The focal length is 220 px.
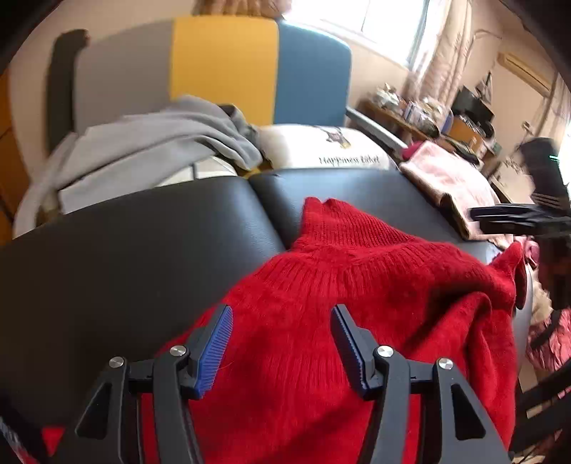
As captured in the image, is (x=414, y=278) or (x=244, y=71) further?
(x=244, y=71)

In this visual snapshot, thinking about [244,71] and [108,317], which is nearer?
[108,317]

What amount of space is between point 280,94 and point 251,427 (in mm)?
930

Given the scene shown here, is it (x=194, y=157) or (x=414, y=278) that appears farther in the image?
(x=194, y=157)

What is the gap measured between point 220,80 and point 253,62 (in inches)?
5.45

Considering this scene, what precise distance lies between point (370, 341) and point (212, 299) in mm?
161

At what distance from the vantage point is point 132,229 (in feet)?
0.774

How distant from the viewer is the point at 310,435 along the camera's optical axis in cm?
11.2

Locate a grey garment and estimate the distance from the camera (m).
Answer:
[150, 142], 0.435 m

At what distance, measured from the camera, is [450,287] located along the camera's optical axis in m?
0.174

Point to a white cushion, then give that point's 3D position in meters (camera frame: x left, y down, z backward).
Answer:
(321, 150), at (-0.129, -0.310, -0.639)

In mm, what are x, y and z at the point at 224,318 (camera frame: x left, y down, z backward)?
(29, 36, -105)

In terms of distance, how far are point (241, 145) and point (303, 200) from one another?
40.5 cm

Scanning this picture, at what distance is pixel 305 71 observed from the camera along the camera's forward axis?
2.194 ft

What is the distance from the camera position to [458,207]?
0.376m

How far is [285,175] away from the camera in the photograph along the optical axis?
14.09 inches

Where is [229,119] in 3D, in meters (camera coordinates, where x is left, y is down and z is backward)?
(0.160, -0.404, -0.588)

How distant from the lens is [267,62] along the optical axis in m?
0.593

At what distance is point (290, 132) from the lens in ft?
2.186

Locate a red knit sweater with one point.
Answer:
[357, 307]

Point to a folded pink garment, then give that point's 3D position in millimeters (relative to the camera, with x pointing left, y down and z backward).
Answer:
[450, 185], at (-431, -158, -419)
